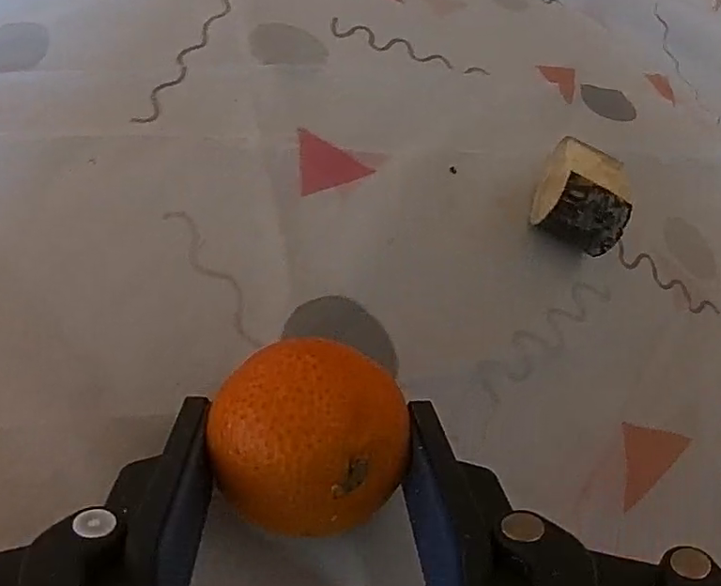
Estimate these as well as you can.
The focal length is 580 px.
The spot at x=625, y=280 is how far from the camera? roughly 0.191m
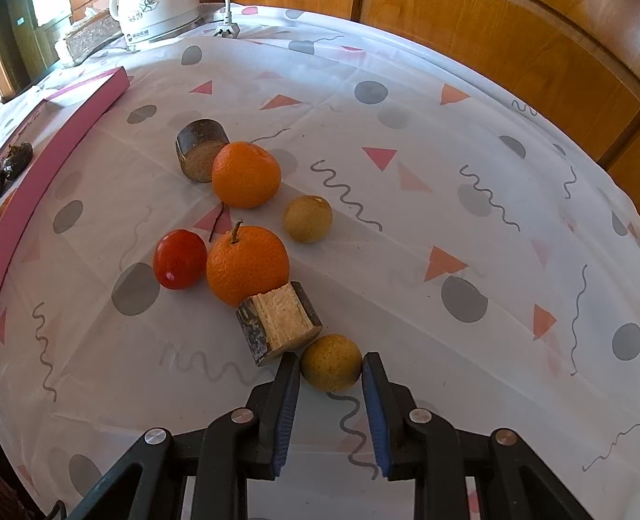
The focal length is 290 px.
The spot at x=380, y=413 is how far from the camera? roughly 0.077m
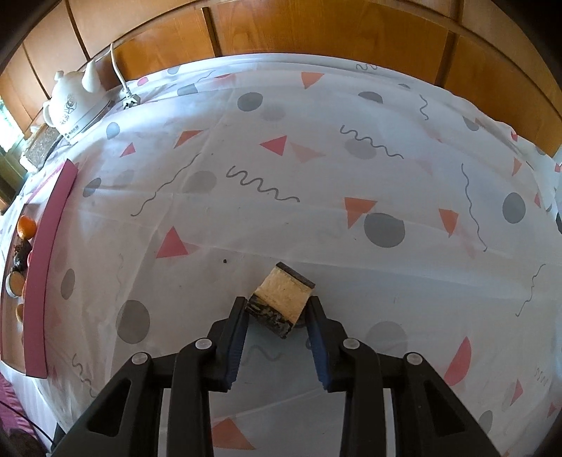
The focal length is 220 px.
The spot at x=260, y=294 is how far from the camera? roughly 0.103m
